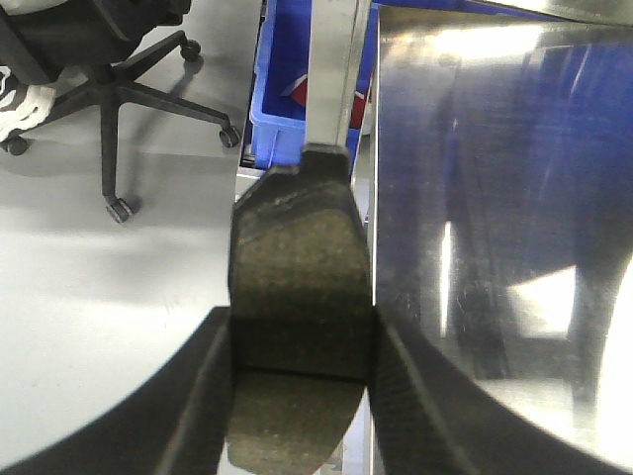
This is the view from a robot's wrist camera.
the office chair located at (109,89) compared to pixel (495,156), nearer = Pixel (495,156).
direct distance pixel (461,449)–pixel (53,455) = 2 in.
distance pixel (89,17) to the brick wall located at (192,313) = No brick wall visible.
